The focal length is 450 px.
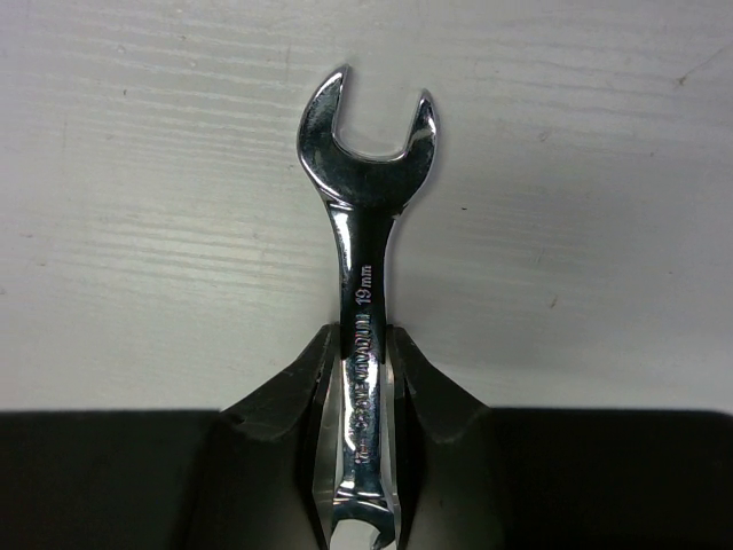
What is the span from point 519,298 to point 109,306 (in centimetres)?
13.4

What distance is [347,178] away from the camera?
0.406 ft

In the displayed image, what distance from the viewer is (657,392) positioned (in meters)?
0.150

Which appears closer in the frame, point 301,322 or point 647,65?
point 647,65

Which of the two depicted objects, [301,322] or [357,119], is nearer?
[357,119]

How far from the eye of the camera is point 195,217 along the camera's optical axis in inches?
5.32

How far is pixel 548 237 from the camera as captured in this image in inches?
5.16

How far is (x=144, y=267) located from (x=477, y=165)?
4.19 inches

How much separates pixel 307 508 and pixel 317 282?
81mm

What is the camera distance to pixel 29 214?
0.453ft

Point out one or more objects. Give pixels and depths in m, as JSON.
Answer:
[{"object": "silver open-end wrench", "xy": [364, 229], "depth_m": 0.129}]

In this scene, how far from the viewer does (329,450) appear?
9.9 cm

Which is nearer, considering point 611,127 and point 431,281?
point 611,127

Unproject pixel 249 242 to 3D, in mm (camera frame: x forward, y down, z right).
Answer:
(137, -9, -34)

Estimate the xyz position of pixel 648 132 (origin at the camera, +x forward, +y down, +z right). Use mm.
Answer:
(118, -37, 76)

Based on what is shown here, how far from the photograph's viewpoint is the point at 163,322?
0.495ft

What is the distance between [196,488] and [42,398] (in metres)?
0.174

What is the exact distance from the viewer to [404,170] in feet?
0.405
